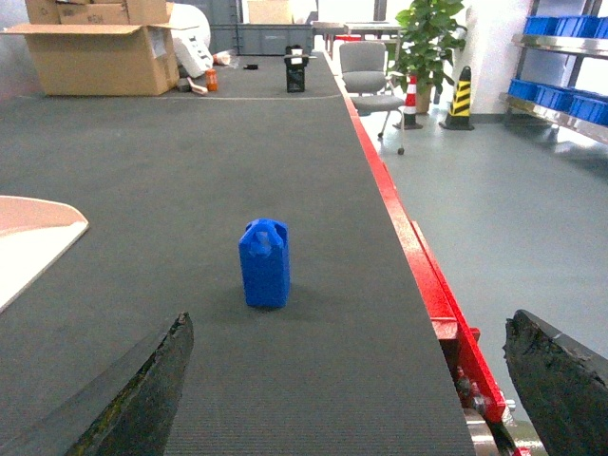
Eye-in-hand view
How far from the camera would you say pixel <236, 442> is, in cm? About 29.2 centimeters.
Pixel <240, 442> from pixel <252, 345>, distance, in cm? About 9.6 centimeters.
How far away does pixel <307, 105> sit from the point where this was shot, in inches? About 51.7 inches.
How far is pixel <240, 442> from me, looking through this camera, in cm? About 29.2 centimeters.
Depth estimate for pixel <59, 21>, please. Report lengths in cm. About 137.9 centimeters.
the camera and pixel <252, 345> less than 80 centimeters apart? Yes.
